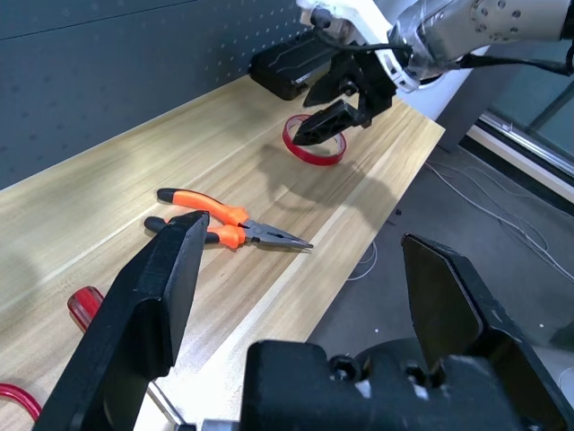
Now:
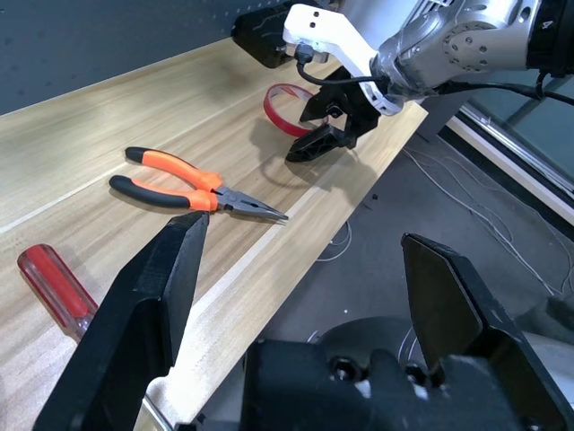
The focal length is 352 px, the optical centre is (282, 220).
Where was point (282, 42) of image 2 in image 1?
[296, 76]
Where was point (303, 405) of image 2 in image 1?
on the gripper
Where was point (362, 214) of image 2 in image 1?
[387, 231]
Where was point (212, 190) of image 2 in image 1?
[239, 224]
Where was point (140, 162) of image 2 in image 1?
[170, 201]
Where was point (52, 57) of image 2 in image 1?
[90, 113]
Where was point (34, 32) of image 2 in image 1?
[76, 94]
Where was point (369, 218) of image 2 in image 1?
[395, 234]
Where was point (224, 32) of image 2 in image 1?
[242, 71]
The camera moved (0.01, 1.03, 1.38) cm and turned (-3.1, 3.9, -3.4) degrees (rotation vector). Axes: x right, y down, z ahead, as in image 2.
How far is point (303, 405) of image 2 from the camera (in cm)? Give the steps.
In image 1: it moves with the camera, so can't triangulate
Estimated depth ≈ 5.3 cm
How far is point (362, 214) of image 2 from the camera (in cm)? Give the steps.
In image 1: (387, 231)
Lens distortion: small
With the camera's turn undone = (387, 231) rotated by (3.1, -3.9, 3.4) degrees = (361, 217)
Parallax in y = 217 - 214 = 3 px, too small to triangulate
Estimated depth ≈ 134.8 cm
